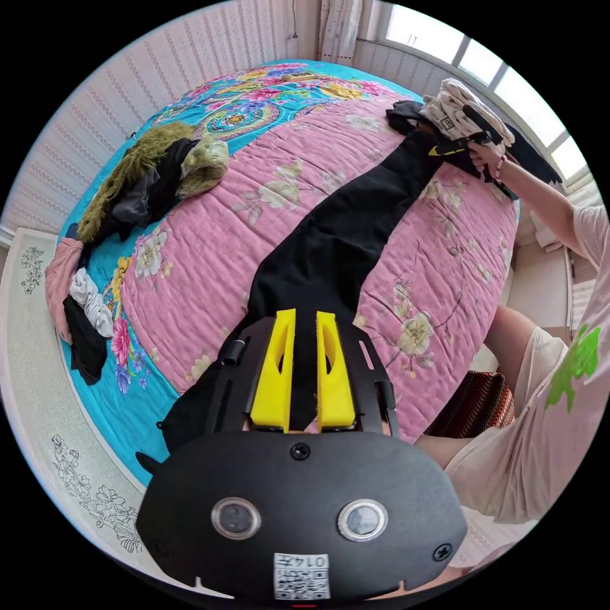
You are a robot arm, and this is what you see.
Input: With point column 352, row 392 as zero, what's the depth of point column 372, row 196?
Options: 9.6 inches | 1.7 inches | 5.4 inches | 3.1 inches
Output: 9.6 inches
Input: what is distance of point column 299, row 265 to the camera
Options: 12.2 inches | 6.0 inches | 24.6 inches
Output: 12.2 inches
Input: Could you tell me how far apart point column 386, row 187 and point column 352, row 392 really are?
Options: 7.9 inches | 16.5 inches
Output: 16.5 inches
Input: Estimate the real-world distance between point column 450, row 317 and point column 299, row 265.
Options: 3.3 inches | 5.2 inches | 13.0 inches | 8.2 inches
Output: 13.0 inches
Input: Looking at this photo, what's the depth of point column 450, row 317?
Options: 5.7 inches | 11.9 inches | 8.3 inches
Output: 11.9 inches
